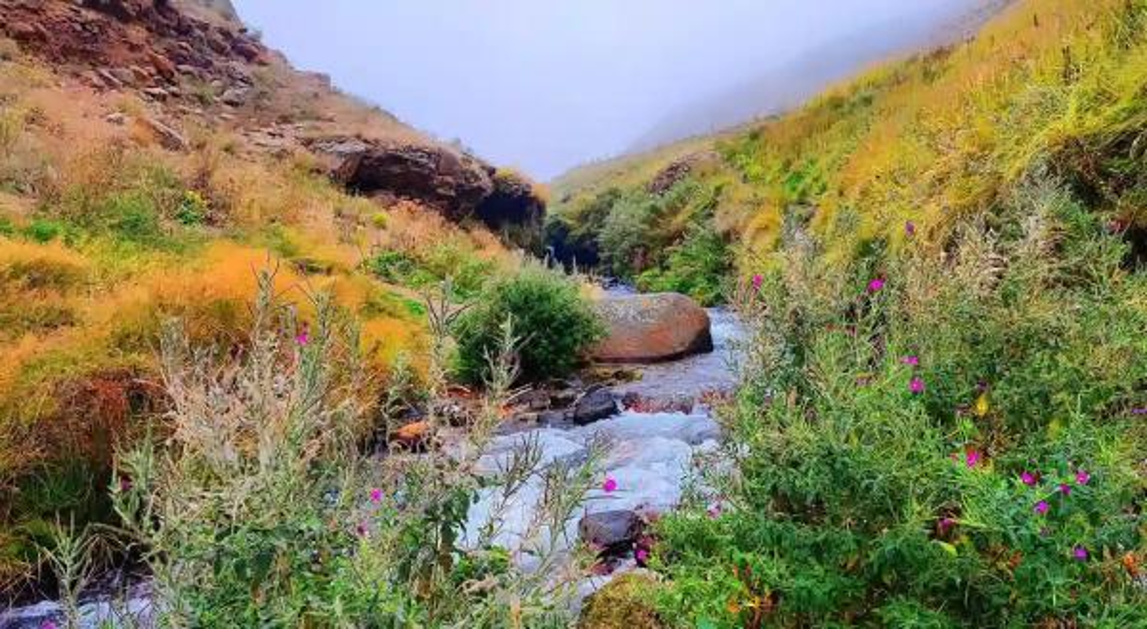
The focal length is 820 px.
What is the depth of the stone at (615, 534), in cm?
439.1
